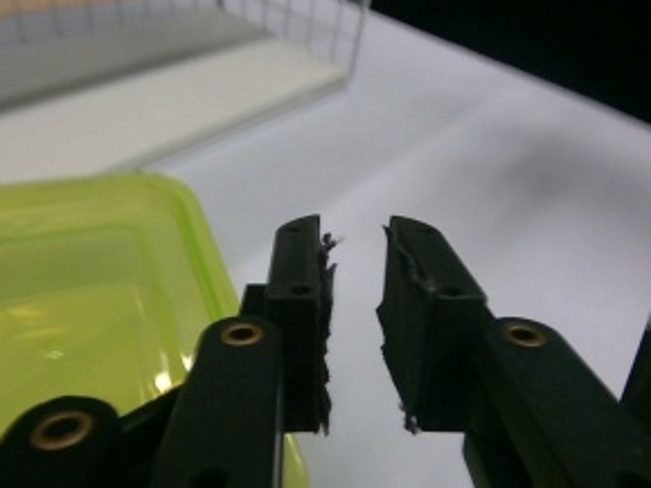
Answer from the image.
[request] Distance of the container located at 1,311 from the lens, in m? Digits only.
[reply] 0.188
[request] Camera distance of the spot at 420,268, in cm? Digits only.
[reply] 8.5
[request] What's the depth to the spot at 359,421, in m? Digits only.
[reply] 0.186
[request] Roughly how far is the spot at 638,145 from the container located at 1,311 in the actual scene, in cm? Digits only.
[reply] 46.1
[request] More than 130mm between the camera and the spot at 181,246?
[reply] yes
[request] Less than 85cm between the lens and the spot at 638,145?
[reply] yes
